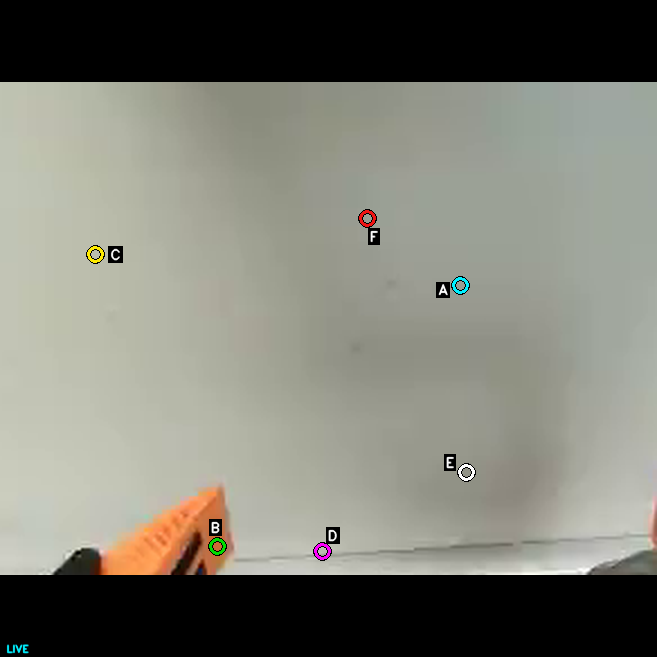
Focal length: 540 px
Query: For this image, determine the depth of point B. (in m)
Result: 0.185
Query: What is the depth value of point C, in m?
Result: 0.275
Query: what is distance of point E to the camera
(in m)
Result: 0.322
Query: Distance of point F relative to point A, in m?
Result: 0.055
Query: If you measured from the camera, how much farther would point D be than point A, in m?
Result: 0.111
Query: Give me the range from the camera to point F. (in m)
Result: 0.249
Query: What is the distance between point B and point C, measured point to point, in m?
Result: 0.154
